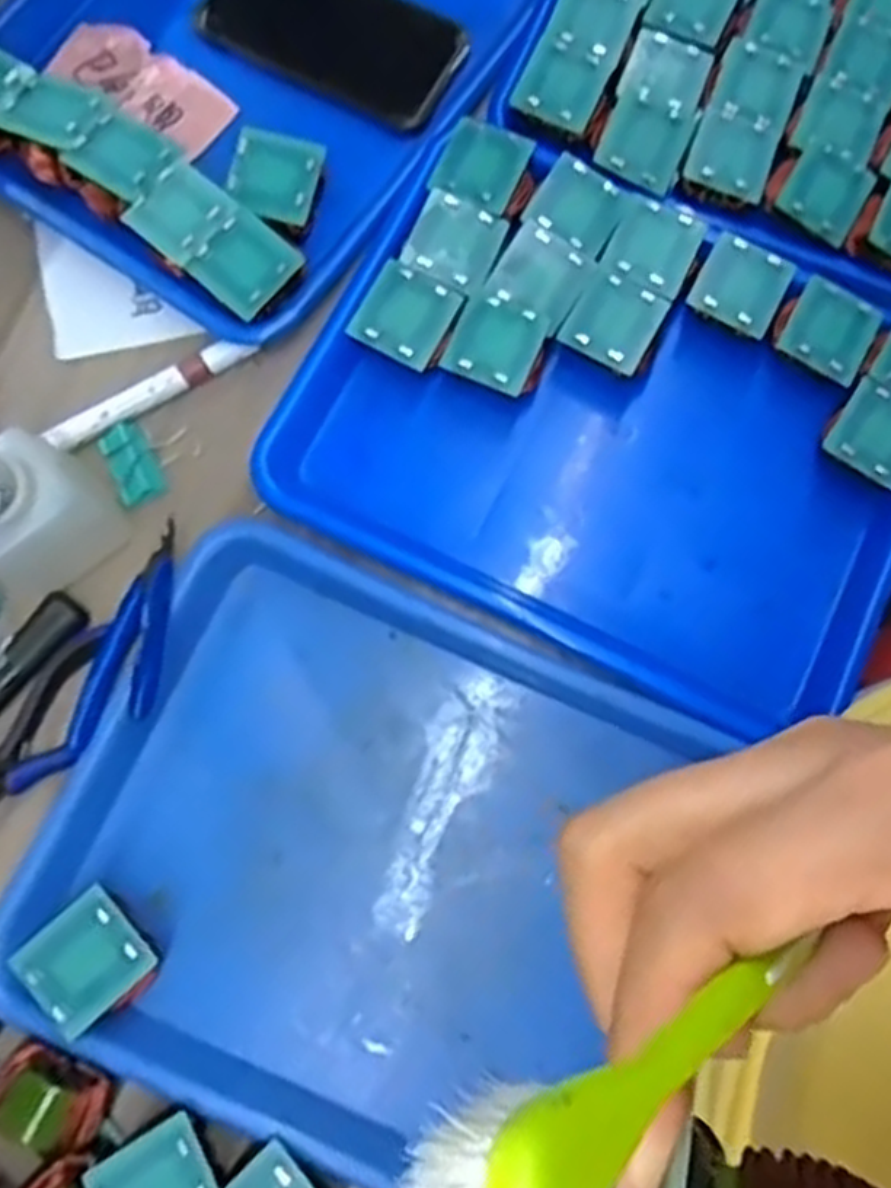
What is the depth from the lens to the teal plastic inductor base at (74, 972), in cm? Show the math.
Opposite edges: (35, 1003), (133, 924)
True span across the line of sight ~ 5.5 cm
Span in the image = sqrt((133 - 35)**2 + (1003 - 924)**2) = 126 px
Focal length ~ 1030 px
Depth = focal length * true span / span in the image = 1030 * 5.5 / 126 = 45.0 cm
